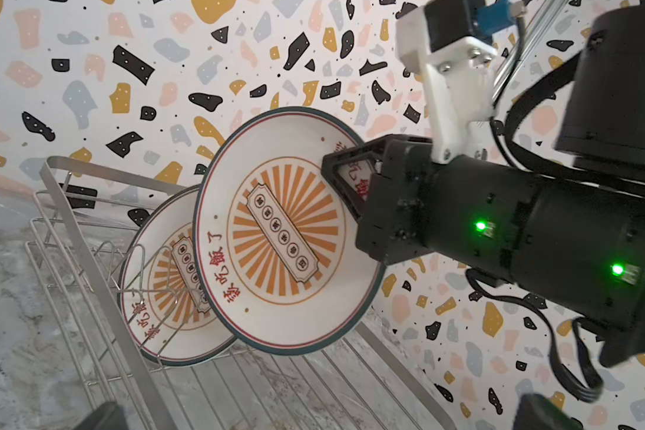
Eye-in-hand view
Which way should the end effector shift to line up with the orange sunburst plate near [281, 230], left or right?
a: left b: right
a
To get my fingers lined up with the rack near [313, 414], which way and how far do I move sideways?
0.4 centimetres to the left
Still short of the orange sunburst plate near [281, 230] after the jaws advance 49 centimetres straight ahead?
a: Yes b: No
b
